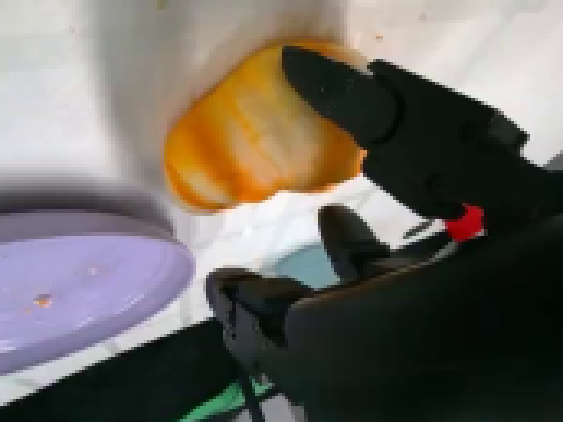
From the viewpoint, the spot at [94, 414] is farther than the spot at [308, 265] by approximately 11 inches.
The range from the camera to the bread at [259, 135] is 5 inches.
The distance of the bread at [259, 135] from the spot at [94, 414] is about 29 inches.
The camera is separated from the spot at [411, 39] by 7 inches.
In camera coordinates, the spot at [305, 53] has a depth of 5 inches.
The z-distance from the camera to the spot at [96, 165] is 6 inches.
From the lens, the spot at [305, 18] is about 6 inches away.
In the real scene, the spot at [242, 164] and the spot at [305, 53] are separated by 2 inches, point to point.
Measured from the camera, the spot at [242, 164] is 6 inches away.
